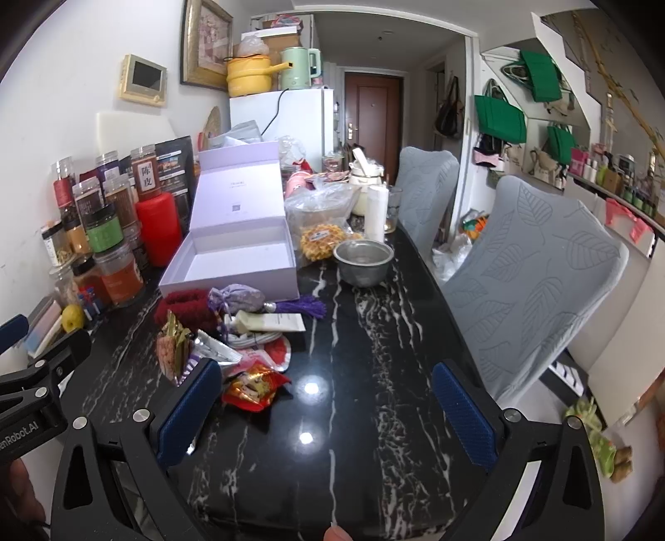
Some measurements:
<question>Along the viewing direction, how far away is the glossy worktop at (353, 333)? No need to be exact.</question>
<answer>Roughly 0.34 m.</answer>
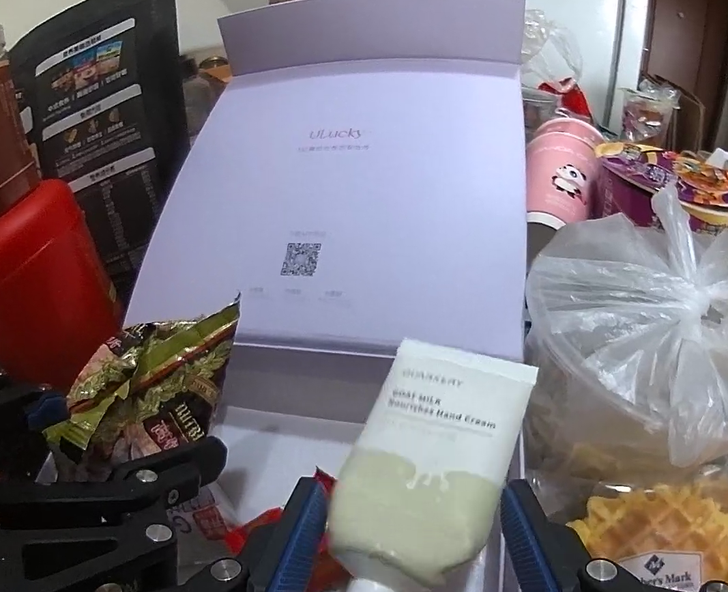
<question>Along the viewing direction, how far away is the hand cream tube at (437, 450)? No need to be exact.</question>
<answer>Roughly 0.11 m.</answer>
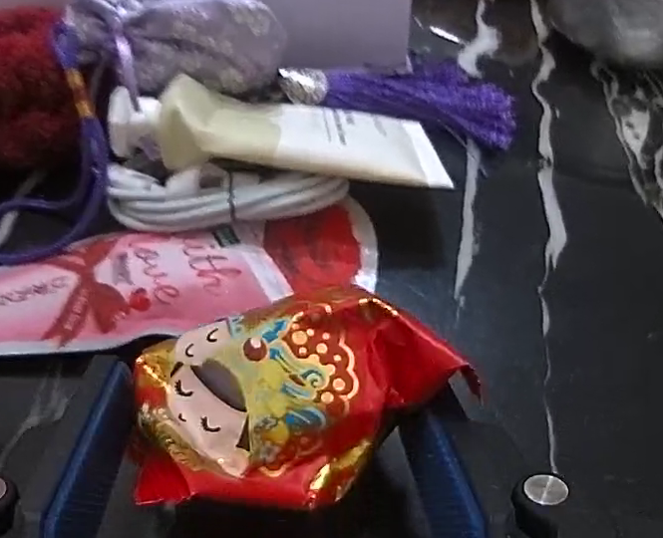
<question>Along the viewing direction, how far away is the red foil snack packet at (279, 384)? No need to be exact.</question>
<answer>Roughly 0.10 m.</answer>
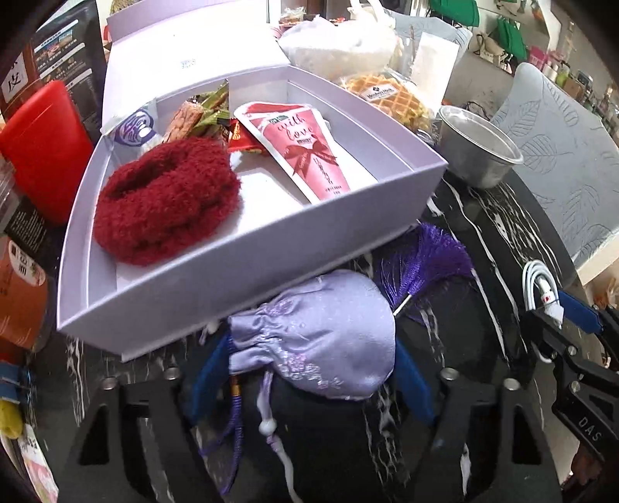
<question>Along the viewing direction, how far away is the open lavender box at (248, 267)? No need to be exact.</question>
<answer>Roughly 0.10 m.</answer>
